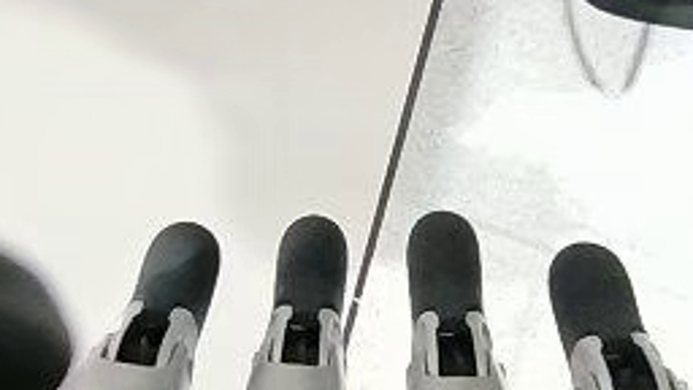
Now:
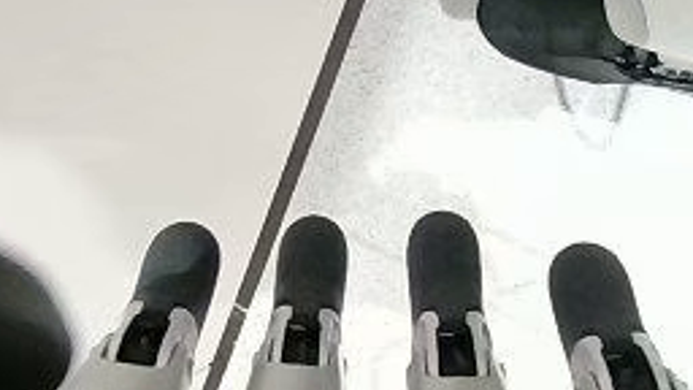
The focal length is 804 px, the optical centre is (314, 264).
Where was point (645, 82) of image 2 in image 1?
out of view
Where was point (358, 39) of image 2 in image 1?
[446, 20]
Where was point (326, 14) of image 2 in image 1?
out of view
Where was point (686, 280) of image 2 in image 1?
out of view
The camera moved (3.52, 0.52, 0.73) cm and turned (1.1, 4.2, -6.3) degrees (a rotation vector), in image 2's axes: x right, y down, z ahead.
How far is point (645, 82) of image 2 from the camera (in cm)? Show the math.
In image 1: out of view, so can't triangulate
Depth by eye ≈ 48.5 cm
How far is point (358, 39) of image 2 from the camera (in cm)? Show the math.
In image 1: (446, 20)
Lens distortion: small
Without the rotation = (446, 20) rotated by (-1.1, -4.2, 6.3) degrees = (410, 52)
Shift in x = 410 − 358 = 52 px
Pixels from centre = 410 − 314 = 96 px
Depth = (focal length × move right − pixels from centre × move ahead) ÷ shift = (804 × 3.52 − 96 × 0.73) ÷ 52 = (2830.08 − 70.08) ÷ 52 = 2760 ÷ 52 = 53.1 cm
